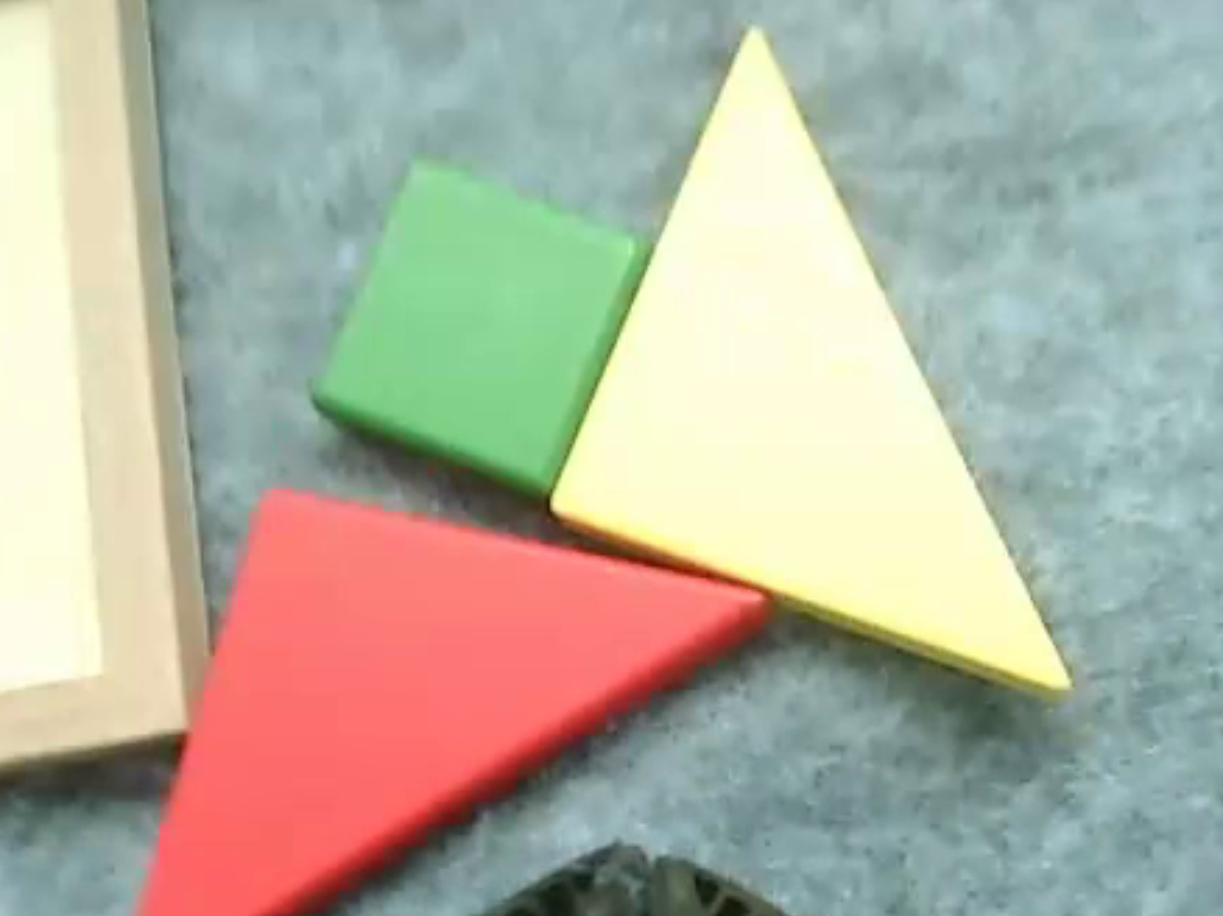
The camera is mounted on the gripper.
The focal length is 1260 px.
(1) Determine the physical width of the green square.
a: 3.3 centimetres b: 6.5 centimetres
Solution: a
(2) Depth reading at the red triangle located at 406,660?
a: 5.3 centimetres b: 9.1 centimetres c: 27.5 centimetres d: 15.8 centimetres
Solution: d
